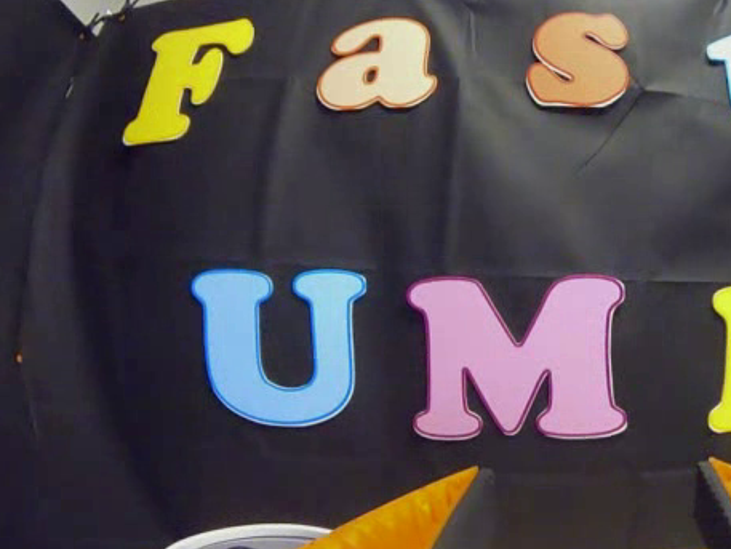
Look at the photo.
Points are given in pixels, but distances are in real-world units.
distance from pixel (411, 42) to pixel (522, 324) = 59.3 cm
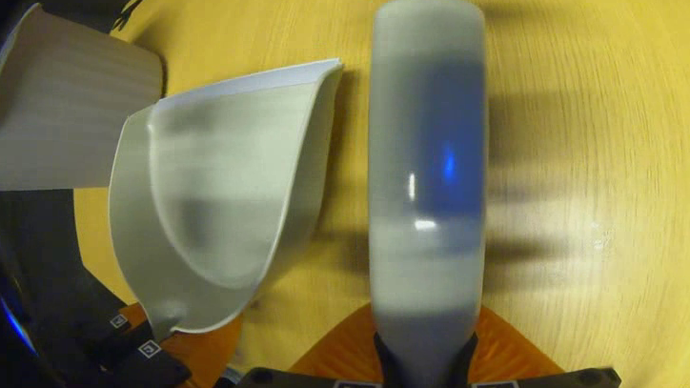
distance from the broom at (428, 159) to pixel (593, 131) = 11.0 cm
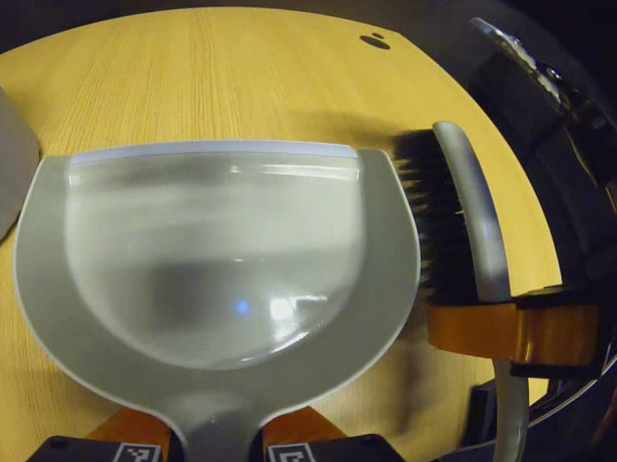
distance from pixel (351, 430) to the grey dustpan at (214, 250) = 14.1 cm
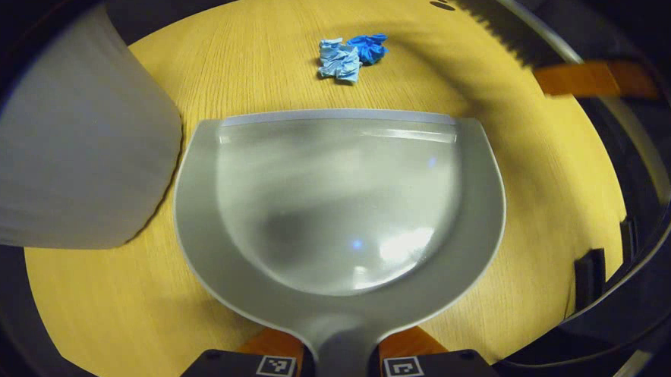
distance from pixel (301, 47) to pixel (415, 186) = 23.3 cm
